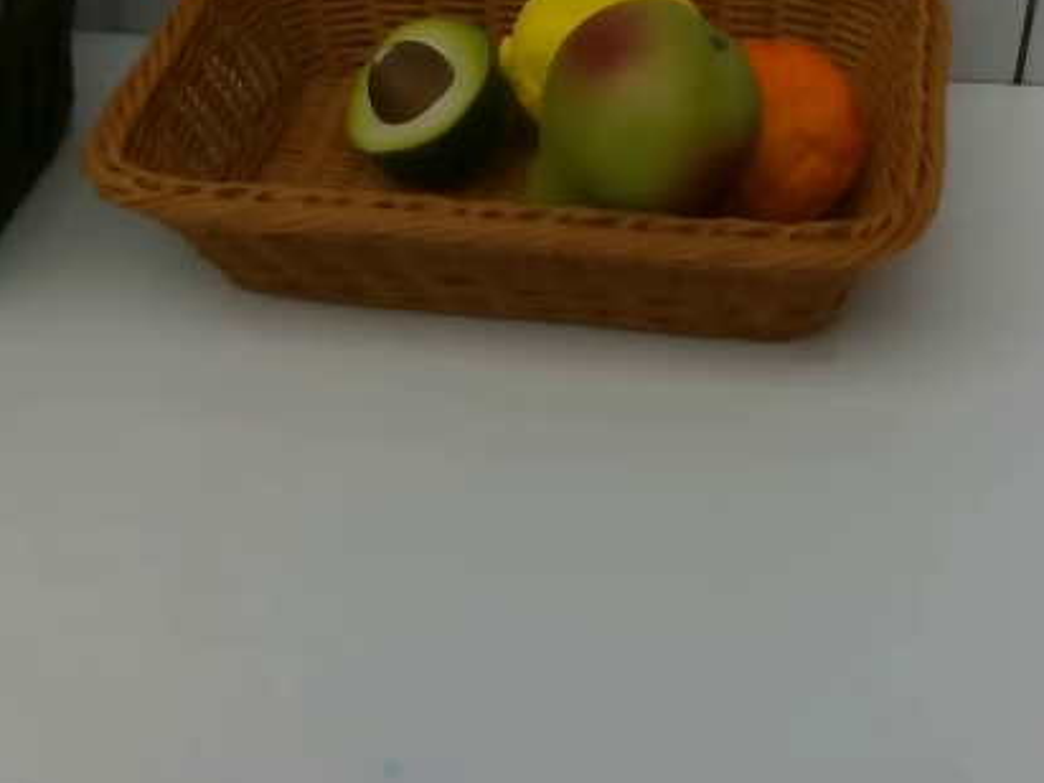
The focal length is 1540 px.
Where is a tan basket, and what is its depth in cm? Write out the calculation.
Pixel: (217, 141)
Endpoints: (110, 106), (944, 150)
Apparent span = sqrt((944 - 110)^2 + (150 - 106)^2) = 835 px
Physical span ≈ 30.1 cm
Distance = focal length * physical span / apparent span = 1540 * 30.1 / 835 = 55.5 cm
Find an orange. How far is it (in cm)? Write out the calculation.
Pixel: (806, 166)
Endpoints: (761, 128), (865, 137)
Apparent span = sqrt((865 - 761)^2 + (137 - 128)^2) = 104 px
Physical span ≈ 4.1 cm
Distance = focal length * physical span / apparent span = 1540 * 4.1 / 104 = 60.7 cm
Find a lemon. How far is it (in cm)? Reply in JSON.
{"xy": [567, 1], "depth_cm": 60.4}
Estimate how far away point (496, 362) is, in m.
0.568
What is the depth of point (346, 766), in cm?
45.1
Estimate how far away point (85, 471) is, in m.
0.534
